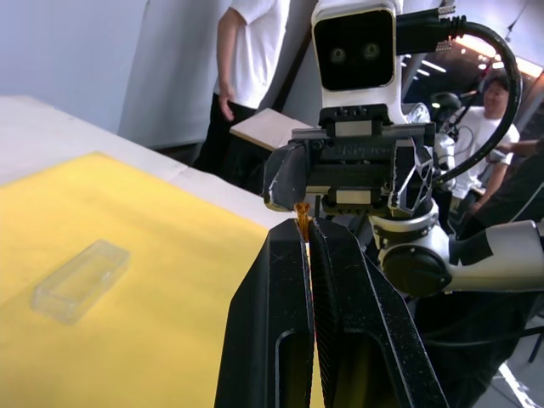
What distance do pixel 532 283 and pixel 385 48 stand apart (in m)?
0.281

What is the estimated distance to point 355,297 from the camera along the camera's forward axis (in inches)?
2.47

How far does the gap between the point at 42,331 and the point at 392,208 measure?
292 millimetres

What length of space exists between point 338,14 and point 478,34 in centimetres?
7.4

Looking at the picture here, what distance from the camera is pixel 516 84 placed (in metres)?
0.177

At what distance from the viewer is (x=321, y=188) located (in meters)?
0.192

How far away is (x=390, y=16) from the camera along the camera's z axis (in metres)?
0.162

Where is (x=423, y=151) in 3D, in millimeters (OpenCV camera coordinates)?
(80, -27, 174)

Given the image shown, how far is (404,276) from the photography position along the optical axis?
331 mm

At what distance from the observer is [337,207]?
19.1cm

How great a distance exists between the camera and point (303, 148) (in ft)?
0.615

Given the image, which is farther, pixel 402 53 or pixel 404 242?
pixel 404 242

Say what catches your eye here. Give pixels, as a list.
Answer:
- clear cover (81, 278)

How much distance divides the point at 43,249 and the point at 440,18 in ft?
1.346

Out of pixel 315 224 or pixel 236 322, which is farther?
pixel 315 224

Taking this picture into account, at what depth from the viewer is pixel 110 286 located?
341mm

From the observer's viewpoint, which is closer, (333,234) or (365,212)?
(333,234)

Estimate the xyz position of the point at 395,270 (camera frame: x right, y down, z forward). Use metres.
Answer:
(0.124, 0.068, 0.331)
